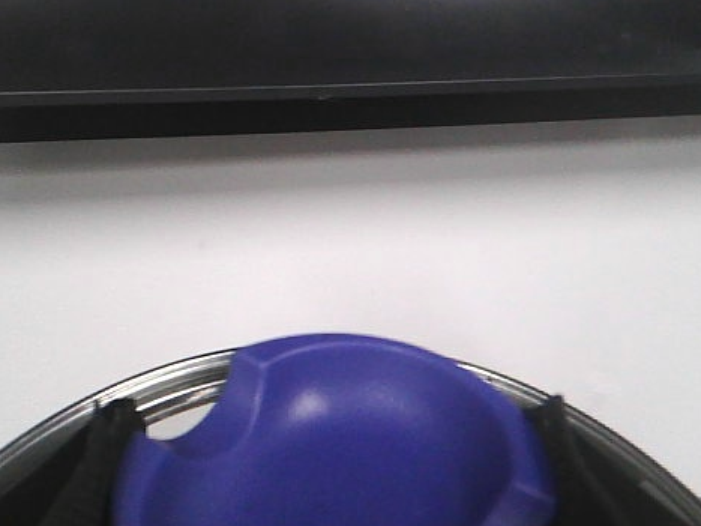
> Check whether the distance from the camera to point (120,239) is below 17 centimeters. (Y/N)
N.
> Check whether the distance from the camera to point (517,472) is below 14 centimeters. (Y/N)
Y.
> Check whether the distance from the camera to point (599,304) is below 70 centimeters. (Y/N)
Y.
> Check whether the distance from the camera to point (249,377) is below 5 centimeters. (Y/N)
N.
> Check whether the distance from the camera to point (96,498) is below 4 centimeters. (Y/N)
N.
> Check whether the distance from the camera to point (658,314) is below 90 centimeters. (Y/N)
Y.
